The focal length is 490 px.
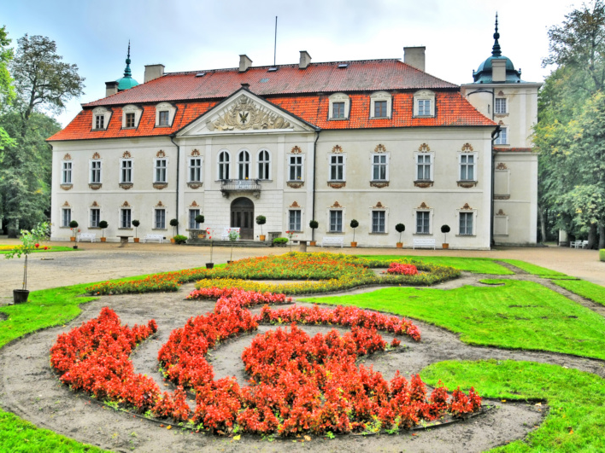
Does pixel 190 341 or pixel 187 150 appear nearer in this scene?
pixel 190 341

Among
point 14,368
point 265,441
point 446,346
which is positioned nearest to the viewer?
point 265,441

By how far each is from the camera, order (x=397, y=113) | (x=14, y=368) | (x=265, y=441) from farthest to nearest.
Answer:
1. (x=397, y=113)
2. (x=14, y=368)
3. (x=265, y=441)

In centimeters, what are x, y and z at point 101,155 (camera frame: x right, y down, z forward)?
(-1636, -577, 3941)

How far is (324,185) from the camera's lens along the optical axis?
35.1m

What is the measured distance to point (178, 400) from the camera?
4.55 metres

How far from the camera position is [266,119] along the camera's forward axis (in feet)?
117

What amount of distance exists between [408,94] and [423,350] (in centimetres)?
2978

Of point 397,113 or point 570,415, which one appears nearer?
point 570,415

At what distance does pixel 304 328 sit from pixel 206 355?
2332mm

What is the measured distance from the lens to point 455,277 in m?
16.2

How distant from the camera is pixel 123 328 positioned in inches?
282

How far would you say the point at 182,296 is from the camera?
11.9m

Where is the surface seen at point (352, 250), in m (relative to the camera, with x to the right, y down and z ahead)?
(3.10, 1.49, 30.26)

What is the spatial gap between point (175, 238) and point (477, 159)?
71.2ft

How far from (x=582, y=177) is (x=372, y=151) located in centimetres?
1469

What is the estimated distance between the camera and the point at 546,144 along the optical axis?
115 ft

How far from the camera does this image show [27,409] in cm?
472

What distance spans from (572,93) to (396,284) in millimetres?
28863

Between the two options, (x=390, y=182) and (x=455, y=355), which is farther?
(x=390, y=182)

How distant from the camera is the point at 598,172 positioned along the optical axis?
33.0 metres

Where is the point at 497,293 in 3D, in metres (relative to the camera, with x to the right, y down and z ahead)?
(5.12, 1.75, 12.79)

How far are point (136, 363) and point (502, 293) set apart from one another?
9697mm
